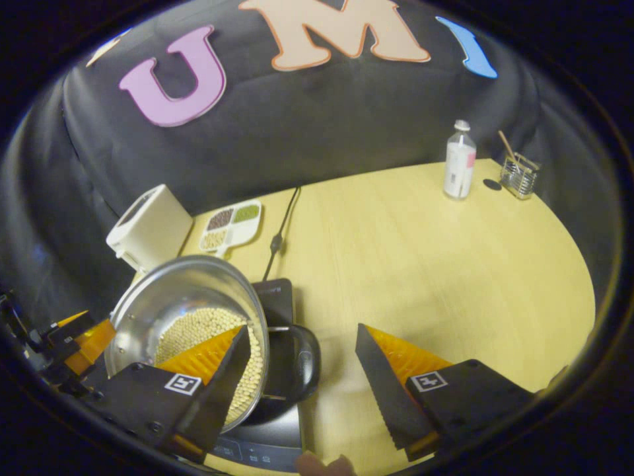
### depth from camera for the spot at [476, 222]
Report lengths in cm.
33.4 cm

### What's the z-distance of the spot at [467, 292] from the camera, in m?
0.251 m

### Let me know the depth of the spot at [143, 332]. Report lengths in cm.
21.4 cm

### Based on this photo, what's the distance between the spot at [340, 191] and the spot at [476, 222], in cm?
32.1 cm

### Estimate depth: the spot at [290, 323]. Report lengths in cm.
22.8 cm

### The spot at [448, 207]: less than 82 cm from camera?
yes

